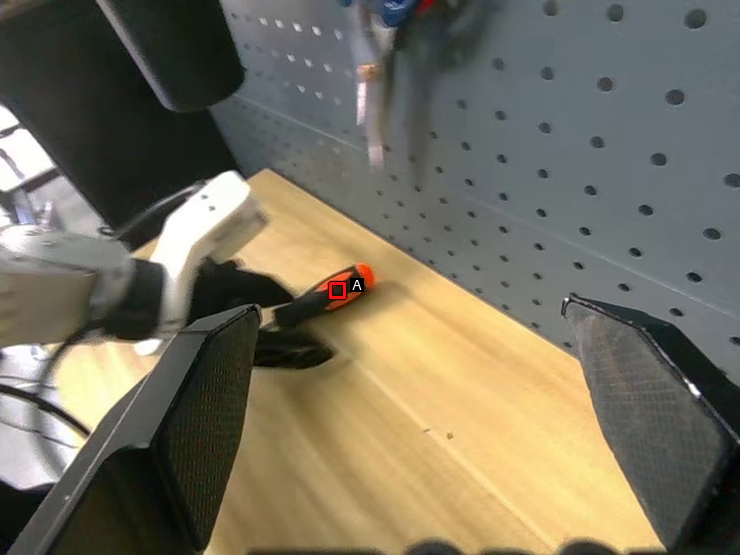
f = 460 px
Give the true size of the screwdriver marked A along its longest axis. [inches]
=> approximately 3.3 inches
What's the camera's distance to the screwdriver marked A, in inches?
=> approximately 14.1 inches
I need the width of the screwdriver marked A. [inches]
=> approximately 1.0 inches
